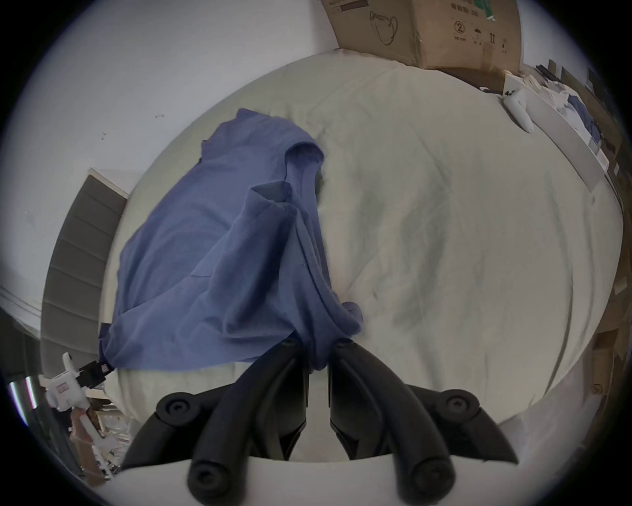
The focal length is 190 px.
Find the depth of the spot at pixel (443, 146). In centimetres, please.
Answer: About 16.4cm.
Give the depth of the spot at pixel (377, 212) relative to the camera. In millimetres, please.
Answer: About 161mm.
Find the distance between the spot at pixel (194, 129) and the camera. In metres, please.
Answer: About 0.536m.
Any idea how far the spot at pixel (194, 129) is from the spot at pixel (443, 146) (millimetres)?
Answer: About 823mm.
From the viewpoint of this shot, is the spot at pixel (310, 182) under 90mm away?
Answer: No.
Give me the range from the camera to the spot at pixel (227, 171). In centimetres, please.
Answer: About 27.2cm.
